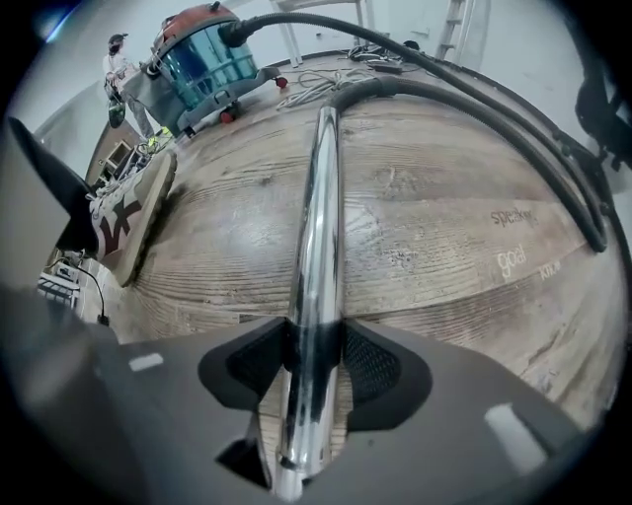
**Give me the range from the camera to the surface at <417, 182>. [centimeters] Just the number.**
14.2

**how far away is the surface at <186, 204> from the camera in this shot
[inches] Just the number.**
8.2

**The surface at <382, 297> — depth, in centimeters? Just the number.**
10.8

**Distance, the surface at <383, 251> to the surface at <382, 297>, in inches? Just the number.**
1.5

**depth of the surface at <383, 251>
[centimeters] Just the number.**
12.1

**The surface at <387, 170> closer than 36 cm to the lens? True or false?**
True

